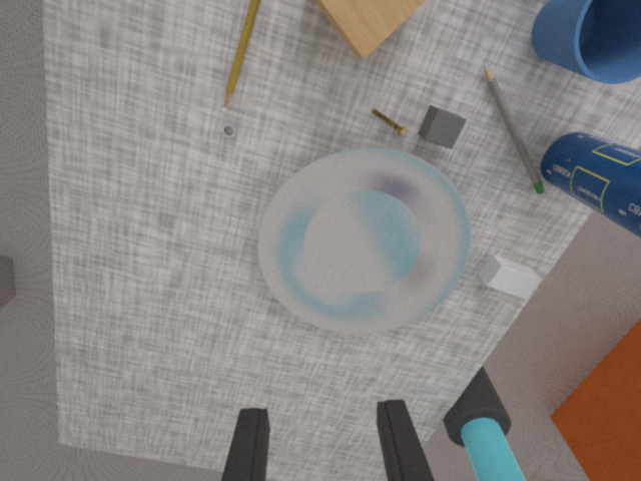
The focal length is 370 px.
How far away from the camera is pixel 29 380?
157.3 cm

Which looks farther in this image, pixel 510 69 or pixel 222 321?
pixel 222 321

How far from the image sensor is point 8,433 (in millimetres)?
1740

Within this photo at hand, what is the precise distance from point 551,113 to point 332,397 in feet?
1.41

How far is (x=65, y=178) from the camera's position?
1.185 ft

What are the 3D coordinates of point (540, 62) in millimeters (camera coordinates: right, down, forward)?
(190, -153, 316)

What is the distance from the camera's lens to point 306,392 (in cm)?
50.9

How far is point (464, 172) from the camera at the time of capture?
1.188ft

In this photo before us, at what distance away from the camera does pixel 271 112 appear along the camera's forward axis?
333 millimetres

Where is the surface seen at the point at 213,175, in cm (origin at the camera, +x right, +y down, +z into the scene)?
(-10.5, -6.4, 36.1)

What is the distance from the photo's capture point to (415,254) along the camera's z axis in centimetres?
40.1

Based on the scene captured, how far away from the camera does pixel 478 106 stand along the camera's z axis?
33.3 cm

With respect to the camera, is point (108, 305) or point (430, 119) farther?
point (108, 305)

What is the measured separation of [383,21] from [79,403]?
600 millimetres

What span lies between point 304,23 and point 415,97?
0.371ft

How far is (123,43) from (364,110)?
21.1 centimetres

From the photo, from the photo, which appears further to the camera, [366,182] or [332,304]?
[332,304]
